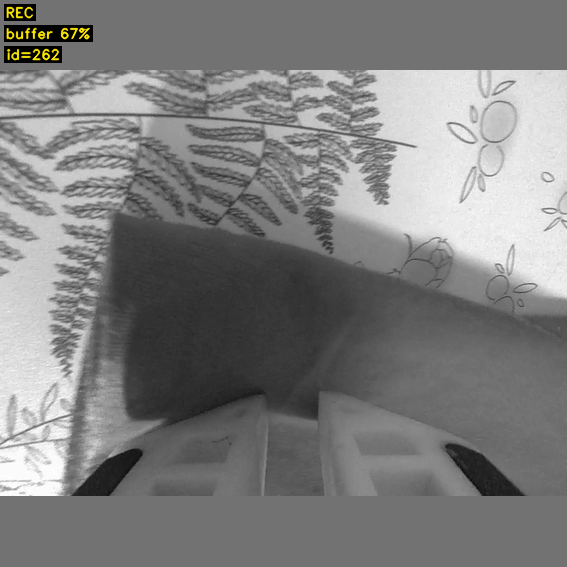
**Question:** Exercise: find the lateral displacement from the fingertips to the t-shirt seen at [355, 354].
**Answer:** right 1.6 cm

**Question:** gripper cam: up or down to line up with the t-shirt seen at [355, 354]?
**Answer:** up

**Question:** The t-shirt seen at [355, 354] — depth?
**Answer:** 9.2 cm

